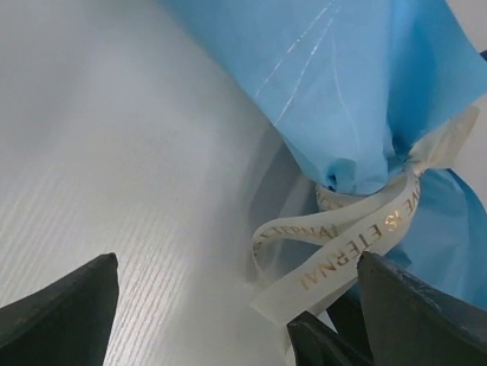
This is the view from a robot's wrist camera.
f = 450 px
### Pushed sideways the short way to the frame's border, which border does the blue paper @ (350,49) hit, left or right?
right

### Does dragging the blue paper @ (350,49) leftward take it away from the middle of the image?
no

